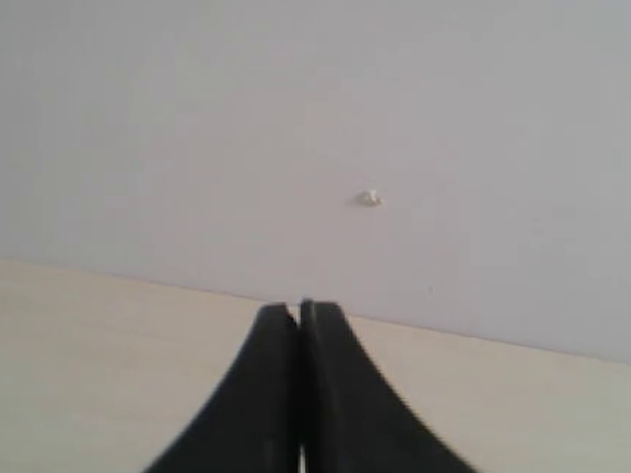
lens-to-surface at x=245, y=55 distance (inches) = 28.2
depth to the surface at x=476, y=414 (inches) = 26.3
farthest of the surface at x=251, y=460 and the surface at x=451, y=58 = surface at x=451, y=58
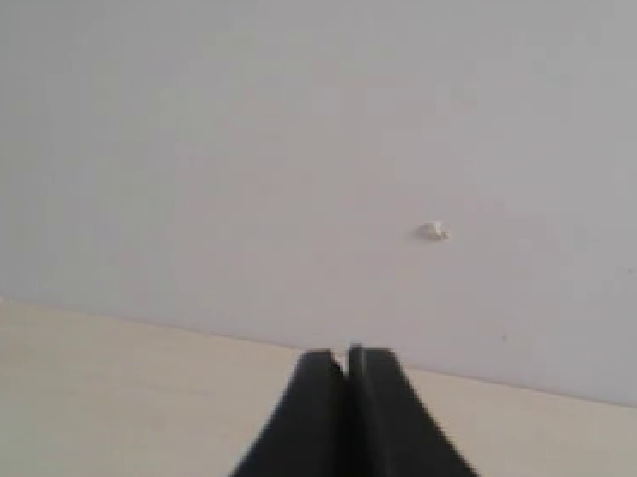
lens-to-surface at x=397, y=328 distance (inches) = 31.8
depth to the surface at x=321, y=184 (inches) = 30.1
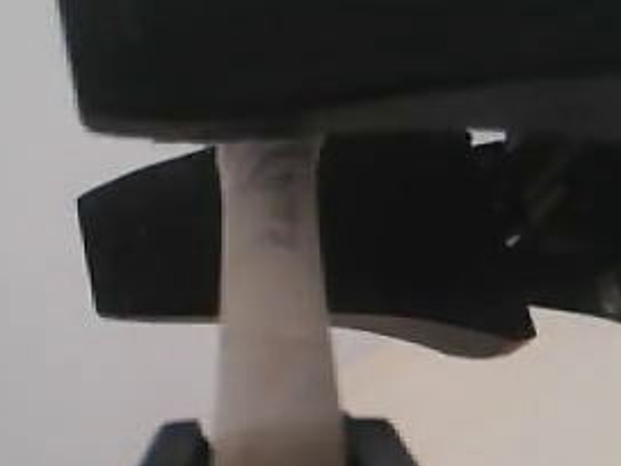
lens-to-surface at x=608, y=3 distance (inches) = 3.4
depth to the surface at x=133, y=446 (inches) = 28.1
